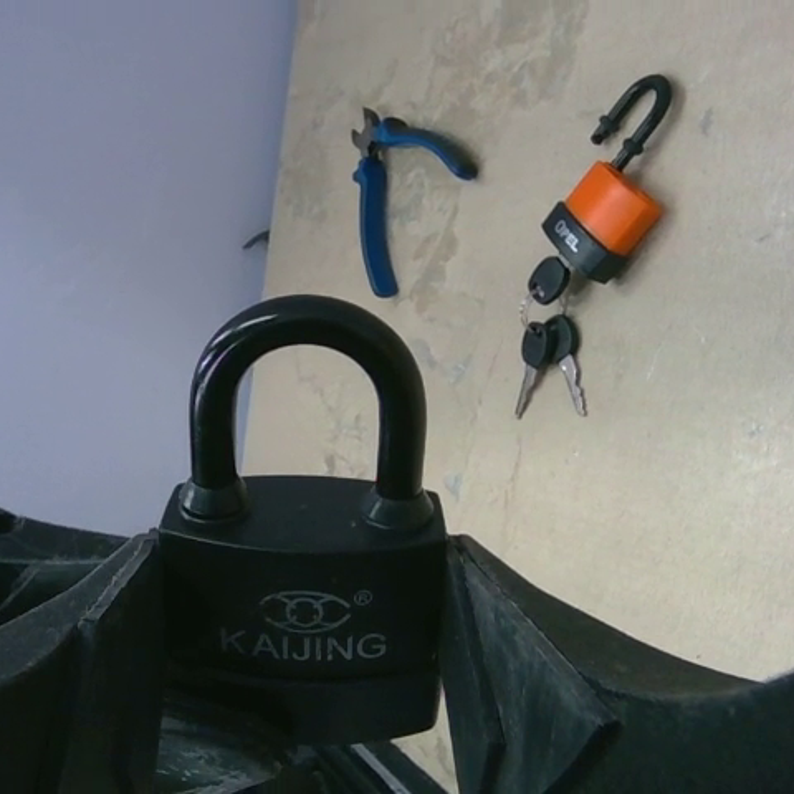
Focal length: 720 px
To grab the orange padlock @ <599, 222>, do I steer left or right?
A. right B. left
A

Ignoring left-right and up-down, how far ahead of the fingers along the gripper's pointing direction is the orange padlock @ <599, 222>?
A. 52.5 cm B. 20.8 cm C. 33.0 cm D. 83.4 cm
B

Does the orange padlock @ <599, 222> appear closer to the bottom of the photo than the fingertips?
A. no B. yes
A

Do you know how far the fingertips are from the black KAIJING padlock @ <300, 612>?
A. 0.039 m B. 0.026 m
B

